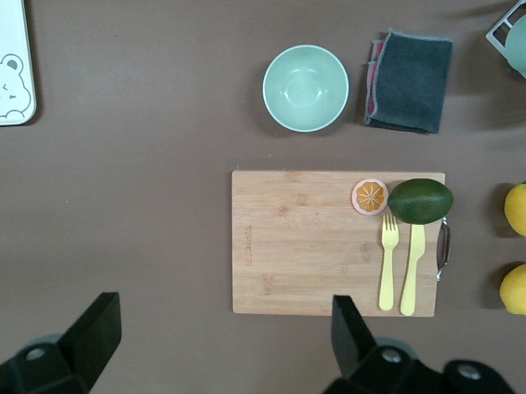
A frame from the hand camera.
[request] I'm trying to aim at the green bowl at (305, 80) — tell me the sideways and up/down shift. Answer in centimeters. Answer in a sentence.
[reply] To center the green bowl on the tool axis, the gripper moves 9.2cm to the right and 15.3cm up.
[request] How far should the end effector advance along its axis to be level with the green bowl in centimeters? Answer in a sentence.
[reply] Along the gripper's pointing direction, the green bowl lies ahead of the fingertips by 39.3cm.
[request] How much farther forward along the approach axis is the cutting board at (305, 249) than the fingertips in centimeters? Answer in a sentence.
[reply] The gripper's remaining advance to be level with the cutting board at (305, 249) is 39.9cm.
[request] I'm aiming for the cutting board at (305, 249): left or right from here? Answer in a sentence.
[reply] Relative to the gripper, the cutting board at (305, 249) is on the right.
